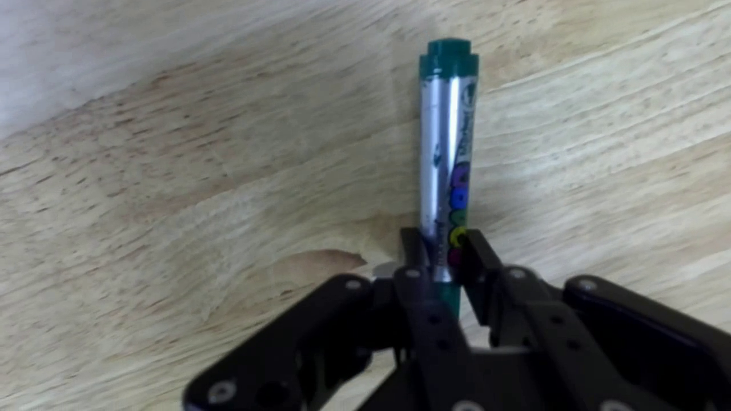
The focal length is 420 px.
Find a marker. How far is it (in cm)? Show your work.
Pixel: (448, 142)
Opposite edges: (420, 176), (469, 178)
Size in pixels = √((469 - 420)² + (178 - 176)²) = 49 px
Real size ≈ 1.8 cm
Depth = focal length · real size / size in pixels = 420 · 1.8 / 49 = 15.4 cm
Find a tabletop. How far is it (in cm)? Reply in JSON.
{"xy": [171, 200], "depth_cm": 17.2}
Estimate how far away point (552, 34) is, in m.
0.160
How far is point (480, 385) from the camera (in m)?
0.075
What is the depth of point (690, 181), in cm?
17.5
